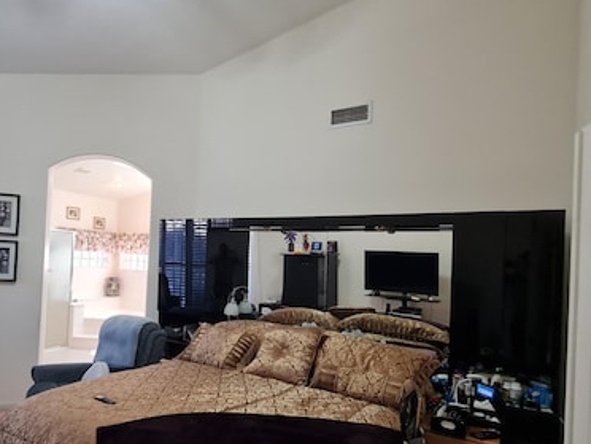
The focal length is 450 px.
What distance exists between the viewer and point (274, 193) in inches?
144

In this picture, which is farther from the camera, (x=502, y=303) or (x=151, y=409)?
(x=502, y=303)

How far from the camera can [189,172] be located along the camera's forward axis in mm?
4079

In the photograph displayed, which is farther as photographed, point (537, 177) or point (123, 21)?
point (123, 21)

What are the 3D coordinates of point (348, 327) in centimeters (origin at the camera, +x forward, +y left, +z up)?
(311, -35, -73)

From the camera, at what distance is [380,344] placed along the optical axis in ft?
9.16

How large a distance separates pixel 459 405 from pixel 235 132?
2.67 m

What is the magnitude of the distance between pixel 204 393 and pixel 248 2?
105 inches

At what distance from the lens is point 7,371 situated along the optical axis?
147 inches

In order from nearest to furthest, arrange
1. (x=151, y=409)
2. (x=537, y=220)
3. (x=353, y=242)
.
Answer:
1. (x=151, y=409)
2. (x=537, y=220)
3. (x=353, y=242)

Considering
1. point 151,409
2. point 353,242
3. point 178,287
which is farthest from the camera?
point 178,287

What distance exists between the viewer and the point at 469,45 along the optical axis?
300 cm

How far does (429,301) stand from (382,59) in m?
1.68

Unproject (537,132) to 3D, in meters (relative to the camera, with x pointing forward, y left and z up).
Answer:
(2.77, -1.33, 0.48)

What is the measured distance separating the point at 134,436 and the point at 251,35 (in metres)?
3.13

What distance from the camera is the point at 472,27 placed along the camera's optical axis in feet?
9.82

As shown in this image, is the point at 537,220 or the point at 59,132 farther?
the point at 59,132

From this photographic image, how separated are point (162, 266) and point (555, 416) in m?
2.99

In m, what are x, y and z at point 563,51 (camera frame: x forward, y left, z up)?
(2.75, -1.43, 0.91)

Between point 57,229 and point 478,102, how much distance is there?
20.1 ft

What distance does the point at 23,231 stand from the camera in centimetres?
390

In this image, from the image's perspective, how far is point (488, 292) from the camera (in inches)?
106

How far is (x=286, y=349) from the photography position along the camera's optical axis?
114 inches
